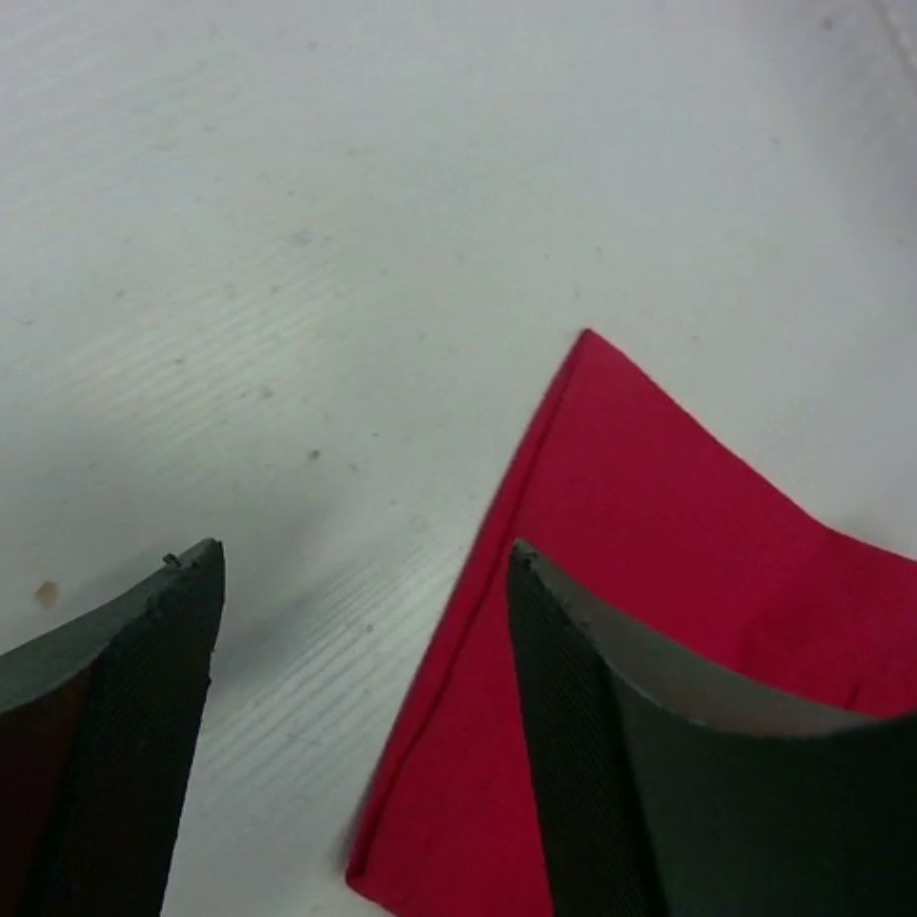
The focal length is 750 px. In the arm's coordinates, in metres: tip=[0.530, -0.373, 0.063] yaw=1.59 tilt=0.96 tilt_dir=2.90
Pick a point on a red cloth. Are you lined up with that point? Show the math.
Red cloth: pixel (621, 488)
Going straight down, the gripper lands at: (303, 572)
Offset right in the image ≈ 0.098 m
Offset up in the image ≈ 0.023 m
Image right, in the arm's axes = (cos(yaw), sin(yaw)) = (cos(1.59), sin(1.59)) = (-0.019, 1.000)
Image up, in the arm's axes = (-sin(yaw), cos(yaw)) = (-1.000, -0.019)
Move = offset right * image right + offset up * image up = 0.098 * (-0.019, 1.000) + 0.023 * (-1.000, -0.019) = (-0.025, 0.098) m
Goal = tip + move = (0.530, -0.373) + (-0.025, 0.098) = (0.505, -0.275) m
Distance to move = sqrt((-0.025)^2 + 0.098^2) = 0.101 m
Lined up (within 0.02 m)? 0.101 >= 0.02, so no
